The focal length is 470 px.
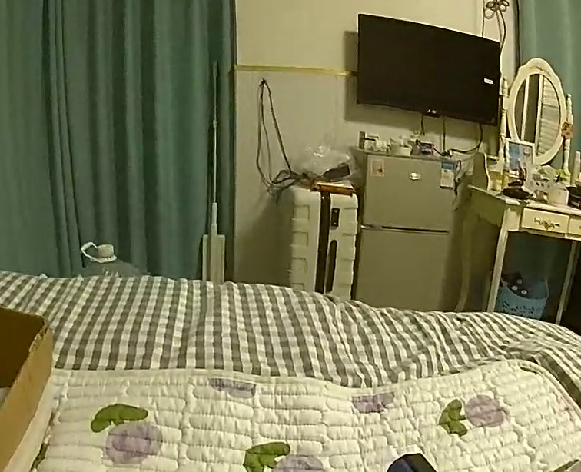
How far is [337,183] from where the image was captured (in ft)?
6.217

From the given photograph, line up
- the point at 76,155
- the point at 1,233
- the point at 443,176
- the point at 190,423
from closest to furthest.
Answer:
1. the point at 190,423
2. the point at 1,233
3. the point at 443,176
4. the point at 76,155

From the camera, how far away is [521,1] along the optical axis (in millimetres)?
2057

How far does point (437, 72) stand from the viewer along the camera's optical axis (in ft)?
6.893

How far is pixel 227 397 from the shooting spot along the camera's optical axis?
1.315 feet

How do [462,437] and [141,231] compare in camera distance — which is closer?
[462,437]

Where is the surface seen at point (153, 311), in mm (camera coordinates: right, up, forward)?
(-159, -87, 528)

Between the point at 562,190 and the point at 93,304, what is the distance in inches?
84.82

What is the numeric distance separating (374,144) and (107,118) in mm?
1263

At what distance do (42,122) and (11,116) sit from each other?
0.359 meters

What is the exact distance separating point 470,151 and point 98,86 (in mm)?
1839

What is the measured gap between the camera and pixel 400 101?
213.0cm

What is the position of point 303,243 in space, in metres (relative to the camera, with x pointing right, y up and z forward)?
(0.050, -0.028, 1.880)

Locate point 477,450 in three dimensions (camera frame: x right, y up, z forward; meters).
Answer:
(0.177, -0.180, 0.371)

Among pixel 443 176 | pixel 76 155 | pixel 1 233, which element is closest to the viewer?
pixel 1 233

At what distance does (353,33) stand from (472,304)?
1.407 m

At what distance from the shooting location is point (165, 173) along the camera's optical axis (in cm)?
223.8

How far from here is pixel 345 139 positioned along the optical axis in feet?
7.262

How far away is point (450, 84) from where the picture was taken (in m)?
2.114

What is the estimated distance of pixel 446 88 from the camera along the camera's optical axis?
2118 millimetres

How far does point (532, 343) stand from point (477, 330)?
0.087 meters

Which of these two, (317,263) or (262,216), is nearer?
(317,263)

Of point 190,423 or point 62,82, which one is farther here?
point 62,82
